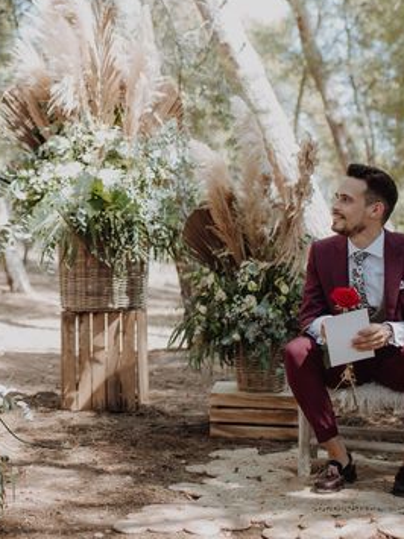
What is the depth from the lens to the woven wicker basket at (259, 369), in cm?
461.7
